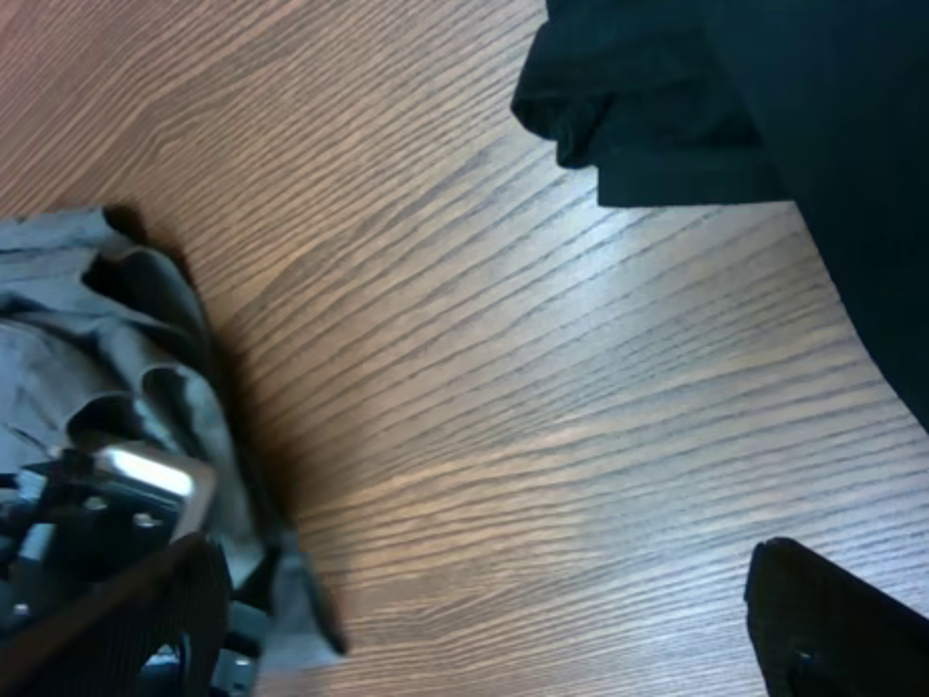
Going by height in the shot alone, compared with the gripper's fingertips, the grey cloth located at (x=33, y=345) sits higher.
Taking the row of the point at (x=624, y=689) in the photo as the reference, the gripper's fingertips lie above it.
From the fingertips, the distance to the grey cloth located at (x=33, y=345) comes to 11.6 inches.
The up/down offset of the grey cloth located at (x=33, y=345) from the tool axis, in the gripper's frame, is 2.3 inches down.
